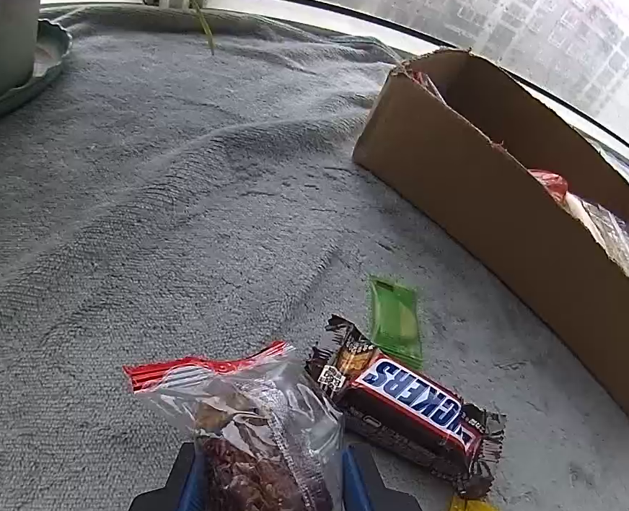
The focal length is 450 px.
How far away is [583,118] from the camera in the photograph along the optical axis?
57.7 centimetres

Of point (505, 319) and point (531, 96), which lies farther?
point (531, 96)

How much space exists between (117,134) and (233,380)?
153 mm

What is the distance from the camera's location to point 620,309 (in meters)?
0.188

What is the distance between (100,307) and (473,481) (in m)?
0.144

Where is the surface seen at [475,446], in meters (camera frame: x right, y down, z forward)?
(0.060, 0.066, 0.143)

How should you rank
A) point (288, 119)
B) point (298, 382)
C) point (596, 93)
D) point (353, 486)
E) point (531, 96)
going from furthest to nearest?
point (596, 93) → point (531, 96) → point (288, 119) → point (298, 382) → point (353, 486)

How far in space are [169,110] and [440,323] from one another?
0.179 meters

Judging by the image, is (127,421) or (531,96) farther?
(531,96)

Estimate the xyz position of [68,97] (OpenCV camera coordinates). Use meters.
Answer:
(-0.134, -0.096, 0.213)

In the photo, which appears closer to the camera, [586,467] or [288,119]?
[586,467]

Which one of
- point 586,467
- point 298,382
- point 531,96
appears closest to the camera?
point 298,382

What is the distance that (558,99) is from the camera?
0.548 meters

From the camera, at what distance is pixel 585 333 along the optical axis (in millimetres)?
210

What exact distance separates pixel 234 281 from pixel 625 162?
2.460ft

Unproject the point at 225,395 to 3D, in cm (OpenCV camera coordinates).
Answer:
(-2.3, 3.6, 11.0)

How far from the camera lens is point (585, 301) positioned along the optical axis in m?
0.202

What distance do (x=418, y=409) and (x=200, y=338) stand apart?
0.256ft

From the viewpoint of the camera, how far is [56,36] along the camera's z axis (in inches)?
9.35

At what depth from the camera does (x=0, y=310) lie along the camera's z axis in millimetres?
125

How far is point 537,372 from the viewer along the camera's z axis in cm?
20.0

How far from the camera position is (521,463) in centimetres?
16.1

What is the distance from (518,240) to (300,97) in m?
0.167
